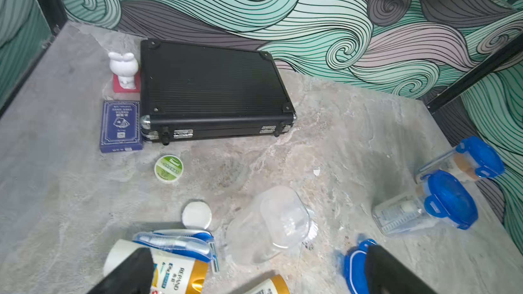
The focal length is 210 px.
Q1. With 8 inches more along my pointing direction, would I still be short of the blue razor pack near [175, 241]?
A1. No

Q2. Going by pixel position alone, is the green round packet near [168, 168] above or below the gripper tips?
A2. Above

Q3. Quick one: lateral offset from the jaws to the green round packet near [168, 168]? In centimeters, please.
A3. 15.2 centimeters left

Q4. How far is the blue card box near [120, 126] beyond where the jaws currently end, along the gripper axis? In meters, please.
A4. About 0.267 meters

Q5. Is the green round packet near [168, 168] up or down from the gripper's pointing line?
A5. Down

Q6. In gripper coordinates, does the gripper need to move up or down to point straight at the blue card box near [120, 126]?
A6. Down

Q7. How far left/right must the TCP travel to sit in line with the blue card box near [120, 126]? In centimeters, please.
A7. 23.3 centimeters left

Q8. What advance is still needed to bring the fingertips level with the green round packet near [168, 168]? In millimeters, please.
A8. About 237 millimeters

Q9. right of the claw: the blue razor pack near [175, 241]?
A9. No

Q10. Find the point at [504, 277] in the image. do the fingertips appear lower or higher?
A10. Higher

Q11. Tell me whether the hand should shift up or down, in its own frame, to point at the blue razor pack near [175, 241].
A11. Down

